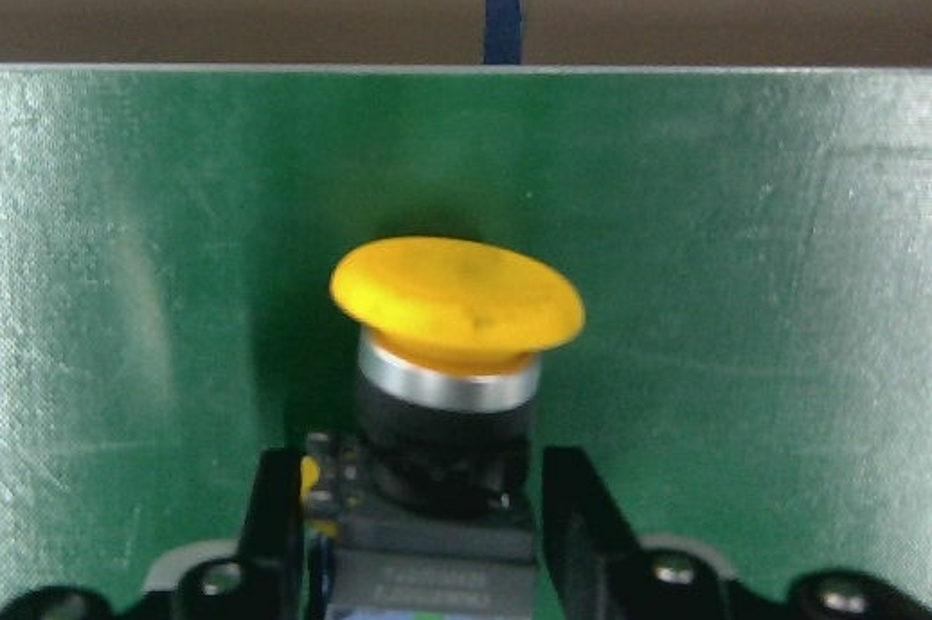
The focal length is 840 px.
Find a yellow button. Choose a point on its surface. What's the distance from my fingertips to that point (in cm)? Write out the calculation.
Where the fingertips would meet: at (421, 495), depth ≈ 16.0 cm
Yellow button: at (457, 306), depth ≈ 13.5 cm
Forward = object depth - fingertip depth = 13.5 - 16.0 = -2.5 cm
Right of the fingertips ≈ 0.4 cm
Down from the fingertips ≈ -4.0 cm
Straight-line distance = √(forward² + right² + down²) = √((-2.5)² + 0.4² + (-4.0)²) = 4.7 cm
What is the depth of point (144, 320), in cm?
15.4
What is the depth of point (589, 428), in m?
0.162
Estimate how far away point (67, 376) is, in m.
0.155
